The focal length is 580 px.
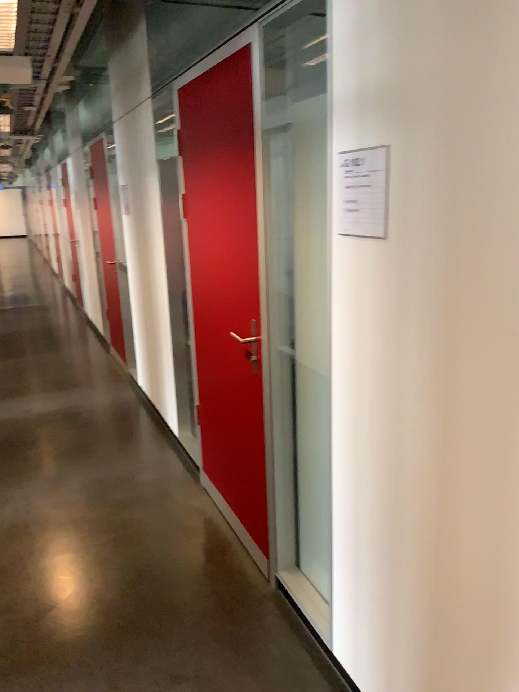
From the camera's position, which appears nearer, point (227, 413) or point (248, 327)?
point (248, 327)

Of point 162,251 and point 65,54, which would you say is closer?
point 65,54

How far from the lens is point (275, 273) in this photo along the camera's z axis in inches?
80.9

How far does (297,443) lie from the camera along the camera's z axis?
7.30 feet

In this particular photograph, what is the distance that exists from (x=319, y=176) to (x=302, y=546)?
4.71ft

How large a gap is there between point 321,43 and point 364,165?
631 mm

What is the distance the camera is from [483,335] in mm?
1125

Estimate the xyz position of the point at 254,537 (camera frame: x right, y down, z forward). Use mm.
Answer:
(-20, 911, 2633)

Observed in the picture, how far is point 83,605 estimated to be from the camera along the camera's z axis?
234cm

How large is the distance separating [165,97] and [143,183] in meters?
0.58

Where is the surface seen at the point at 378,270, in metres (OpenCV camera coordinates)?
(0.30, -0.17, 1.44)

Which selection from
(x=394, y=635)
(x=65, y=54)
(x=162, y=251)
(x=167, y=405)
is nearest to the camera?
(x=394, y=635)

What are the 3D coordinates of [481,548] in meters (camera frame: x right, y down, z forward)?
(0.46, 0.44, 1.20)

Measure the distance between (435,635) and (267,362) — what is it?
1062 millimetres

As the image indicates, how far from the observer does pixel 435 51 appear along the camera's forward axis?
45.6 inches

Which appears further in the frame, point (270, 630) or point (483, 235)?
point (270, 630)

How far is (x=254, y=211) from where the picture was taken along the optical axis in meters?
2.12

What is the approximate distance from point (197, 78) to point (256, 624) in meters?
2.28

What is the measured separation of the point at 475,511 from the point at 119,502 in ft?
7.58

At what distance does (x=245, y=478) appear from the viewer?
103 inches

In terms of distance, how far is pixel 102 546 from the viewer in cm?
273

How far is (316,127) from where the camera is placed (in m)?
1.88

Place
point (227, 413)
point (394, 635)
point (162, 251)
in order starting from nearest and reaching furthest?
point (394, 635) → point (227, 413) → point (162, 251)
